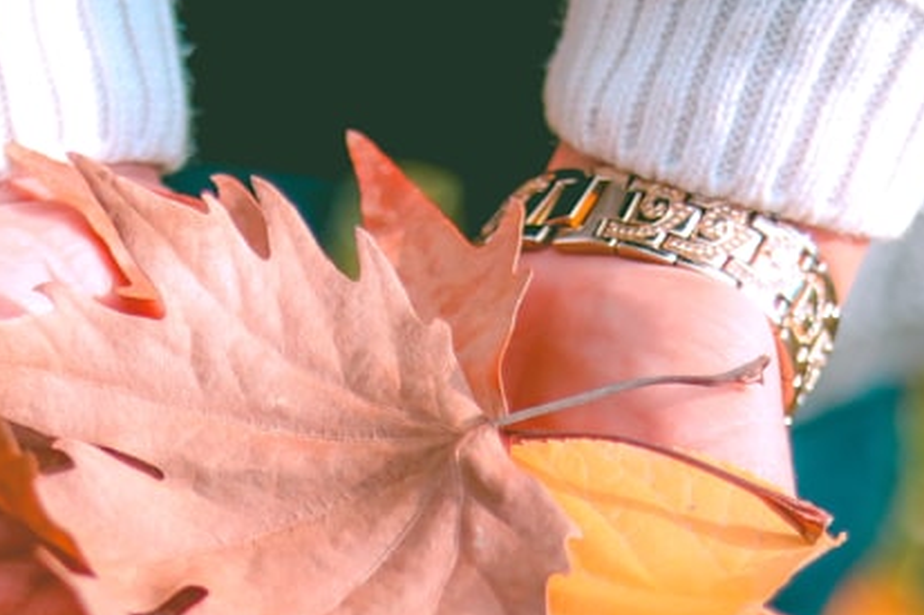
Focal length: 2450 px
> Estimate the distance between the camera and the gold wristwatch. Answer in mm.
Around 470 mm.
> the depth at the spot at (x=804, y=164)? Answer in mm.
Around 463 mm.
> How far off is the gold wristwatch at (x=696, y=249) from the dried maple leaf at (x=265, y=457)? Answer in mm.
Around 101 mm.
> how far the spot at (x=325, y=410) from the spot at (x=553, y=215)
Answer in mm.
Around 78 mm.
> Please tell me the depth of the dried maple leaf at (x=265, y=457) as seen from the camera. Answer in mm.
Around 430 mm.
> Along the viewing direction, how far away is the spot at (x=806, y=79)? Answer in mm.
Around 454 mm.
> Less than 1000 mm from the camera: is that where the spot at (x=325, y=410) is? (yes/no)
Yes.
